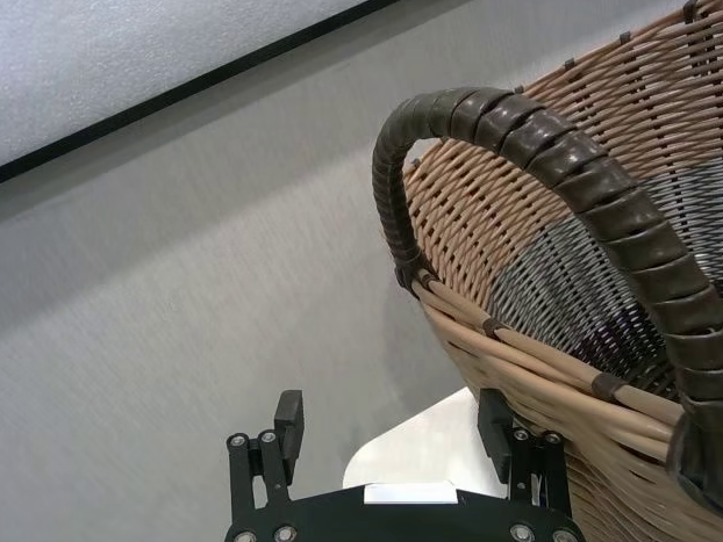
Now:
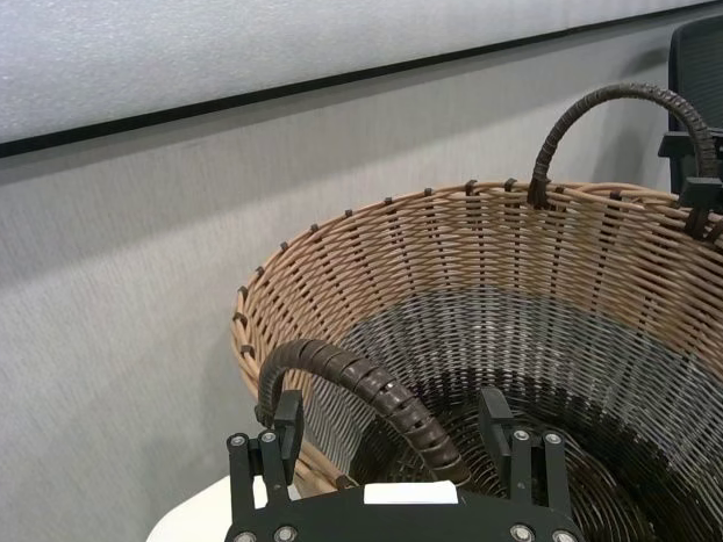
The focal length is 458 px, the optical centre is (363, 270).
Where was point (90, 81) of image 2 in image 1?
[236, 14]
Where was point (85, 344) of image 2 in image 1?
[272, 283]
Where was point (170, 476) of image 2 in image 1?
[366, 417]
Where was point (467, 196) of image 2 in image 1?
[689, 25]
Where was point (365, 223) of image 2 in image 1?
[542, 101]
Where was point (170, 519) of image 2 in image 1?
[365, 452]
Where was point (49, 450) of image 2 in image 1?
[258, 384]
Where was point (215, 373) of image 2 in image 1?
[397, 312]
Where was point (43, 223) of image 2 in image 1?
[221, 166]
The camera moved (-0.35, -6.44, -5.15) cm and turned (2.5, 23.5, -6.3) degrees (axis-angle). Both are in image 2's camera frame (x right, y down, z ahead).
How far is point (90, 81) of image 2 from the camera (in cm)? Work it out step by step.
Same point in image 1: (236, 14)
Lens distortion: small
Without the rotation = (236, 14) rotated by (-2.5, -23.5, 6.3) degrees = (38, -38)
Parallax in y = -38 - 81 = -119 px
Pixels from centre = -38 - 270 = -308 px
Depth = (focal length * move down - pixels from centre * move ahead) / parallax = (458 * (-6.44) - (-308) * (-5.15)) / (-119) = (-2949.52 - 1586.2) / (-119) = -4535.72 / (-119) = 38.1 cm
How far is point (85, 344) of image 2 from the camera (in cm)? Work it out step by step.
Same point in image 1: (272, 283)
Lens distortion: small
Without the rotation = (272, 283) rotated by (-2.5, -23.5, 6.3) degrees = (43, 284)
Parallax in y = 284 - 344 = -60 px
Pixels from centre = 284 - 270 = 14 px
Depth = (focal length * move down - pixels from centre * move ahead) / parallax = (458 * (-6.44) - 14 * (-5.15)) / (-60) = (-2949.52 - (-72.1)) / (-60) = -2877.42 / (-60) = 48.0 cm
